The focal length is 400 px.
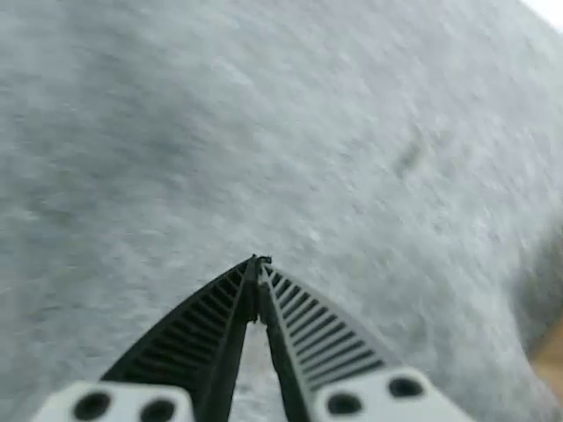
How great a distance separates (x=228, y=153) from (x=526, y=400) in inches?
9.15

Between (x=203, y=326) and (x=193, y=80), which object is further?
(x=193, y=80)

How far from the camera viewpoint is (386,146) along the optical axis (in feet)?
0.87

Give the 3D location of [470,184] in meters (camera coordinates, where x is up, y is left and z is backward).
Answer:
(0.019, -0.128, -0.269)

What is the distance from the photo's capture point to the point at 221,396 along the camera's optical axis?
0.09 metres

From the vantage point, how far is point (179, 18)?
0.865 ft

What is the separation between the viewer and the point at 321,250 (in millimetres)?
238

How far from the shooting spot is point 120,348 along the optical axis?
20.6 centimetres

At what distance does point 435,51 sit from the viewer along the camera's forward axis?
0.962 feet

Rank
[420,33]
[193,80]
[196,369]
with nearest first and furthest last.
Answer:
[196,369] → [193,80] → [420,33]

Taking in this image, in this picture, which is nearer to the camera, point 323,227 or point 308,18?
point 323,227

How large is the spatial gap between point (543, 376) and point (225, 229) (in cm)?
21.3

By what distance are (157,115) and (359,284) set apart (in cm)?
15.9

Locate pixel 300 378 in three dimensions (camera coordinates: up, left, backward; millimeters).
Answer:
(-34, -4, -81)

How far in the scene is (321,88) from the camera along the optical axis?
10.56 inches

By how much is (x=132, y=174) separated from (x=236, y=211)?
0.208 feet

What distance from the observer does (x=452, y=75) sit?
0.29 m

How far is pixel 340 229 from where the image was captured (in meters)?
0.24

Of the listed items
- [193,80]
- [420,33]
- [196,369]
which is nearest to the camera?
[196,369]

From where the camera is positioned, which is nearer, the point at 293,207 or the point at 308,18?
the point at 293,207

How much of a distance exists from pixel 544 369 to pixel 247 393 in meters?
0.18

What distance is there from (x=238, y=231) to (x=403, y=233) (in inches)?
4.06

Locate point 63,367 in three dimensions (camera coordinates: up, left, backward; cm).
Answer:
(-7.8, 10.9, -20.0)
